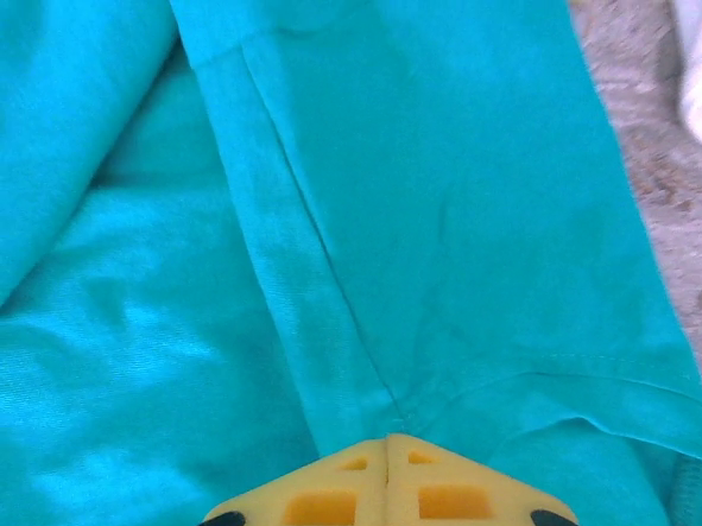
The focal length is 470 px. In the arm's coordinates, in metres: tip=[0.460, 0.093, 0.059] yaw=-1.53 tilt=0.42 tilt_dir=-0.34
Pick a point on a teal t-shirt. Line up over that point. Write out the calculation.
Teal t-shirt: at (304, 230)
Where the gripper would land: (370, 420)
Gap right in the image: about -0.015 m
Gap up in the image: about 0.048 m
Image right, in the arm's axes = (cos(yaw), sin(yaw)) = (cos(-1.53), sin(-1.53)) = (0.041, -0.999)
Image up, in the arm's axes = (-sin(yaw), cos(yaw)) = (0.999, 0.041)
Move = gap right * image right + gap up * image up = -0.015 * (0.041, -0.999) + 0.048 * (0.999, 0.041) = (0.047, 0.017) m
New position = tip + move = (0.460, 0.093) + (0.047, 0.017) = (0.507, 0.110) m
Distance to move = sqrt(0.047^2 + 0.017^2) = 0.050 m
Lined up to begin with (within 0.02 m)? 0.050 >= 0.02, so no
